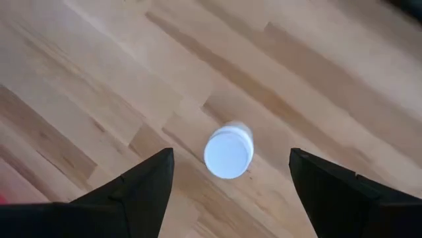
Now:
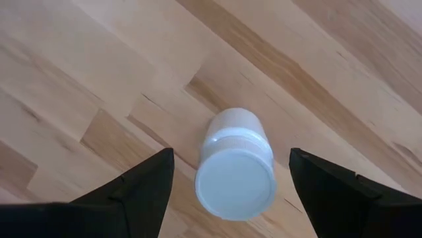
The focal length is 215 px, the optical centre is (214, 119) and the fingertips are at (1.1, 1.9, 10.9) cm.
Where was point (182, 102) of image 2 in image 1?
[199, 117]
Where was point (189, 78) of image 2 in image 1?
[203, 101]
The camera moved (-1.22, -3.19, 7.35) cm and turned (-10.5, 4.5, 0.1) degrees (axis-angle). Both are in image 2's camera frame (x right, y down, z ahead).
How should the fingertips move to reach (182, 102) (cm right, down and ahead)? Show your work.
Match in image 1: (199, 117)
Lens distortion: small
Corrected for the turn = (199, 117) rotated by (10.5, -4.5, -0.1) degrees = (181, 77)
Disparity in y = 77 - 102 = -25 px
Pixels from centre = 77 - 119 = -42 px
Depth = (focal length * move down - pixels from centre * move ahead) / disparity = (215 * (-3.19) - (-42) * 7.35) / (-25) = (-685.85 - (-308.7)) / (-25) = -377.15 / (-25) = 15.1 cm
Right of the camera = (x - centre x) * depth / focal length = (182 - 214) * 15.1 / 215 = -2.2 cm
Down from the camera = (y - centre y) * depth / focal length = (102 - 119) * 15.1 / 215 = -1.2 cm
Offset = (right, down, depth) - fingertips = (-2.2, -1.2, 15.1) - (1.1, 1.9, 10.9) = (-3.3, -3.1, 4.2) cm
Would the fingertips close on that exact spot? no
